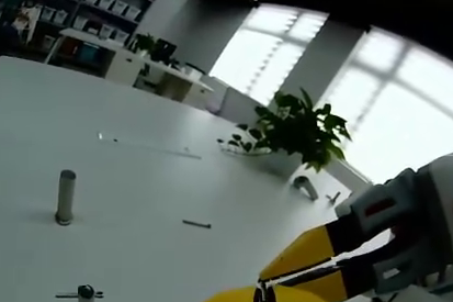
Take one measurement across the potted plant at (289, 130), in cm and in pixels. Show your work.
Actual size ~ 37.2 cm
Edges: (258, 115), (343, 157)
Apparent size = sqrt((343 - 258)**2 + (157 - 115)**2) = 95 px
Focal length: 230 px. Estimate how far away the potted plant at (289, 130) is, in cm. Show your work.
Distance = focal length * actual size / apparent size = 230 * 37.2 / 95 = 90.1 cm
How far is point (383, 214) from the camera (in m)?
0.138
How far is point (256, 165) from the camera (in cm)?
89.6
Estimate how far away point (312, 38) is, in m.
2.762
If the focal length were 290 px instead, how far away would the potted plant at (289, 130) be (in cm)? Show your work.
Distance = focal length * actual size / apparent size = 290 * 37.2 / 95 = 113.6 cm
